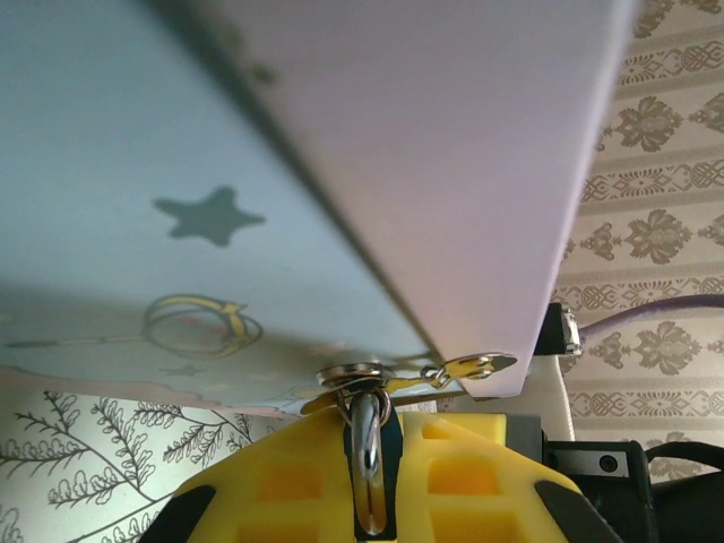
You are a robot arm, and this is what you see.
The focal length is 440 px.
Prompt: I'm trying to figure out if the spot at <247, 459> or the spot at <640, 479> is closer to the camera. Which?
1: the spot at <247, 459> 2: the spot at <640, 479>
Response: 1

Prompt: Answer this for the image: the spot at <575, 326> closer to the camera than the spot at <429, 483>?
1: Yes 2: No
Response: 2

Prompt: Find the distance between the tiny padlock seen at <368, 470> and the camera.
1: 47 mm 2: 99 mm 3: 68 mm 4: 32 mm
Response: 3

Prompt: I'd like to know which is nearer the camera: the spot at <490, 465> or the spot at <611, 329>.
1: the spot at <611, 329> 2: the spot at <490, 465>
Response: 2

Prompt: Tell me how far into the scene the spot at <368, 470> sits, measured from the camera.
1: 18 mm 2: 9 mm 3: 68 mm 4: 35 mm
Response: 3

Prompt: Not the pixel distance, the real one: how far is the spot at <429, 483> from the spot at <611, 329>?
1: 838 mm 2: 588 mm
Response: 2

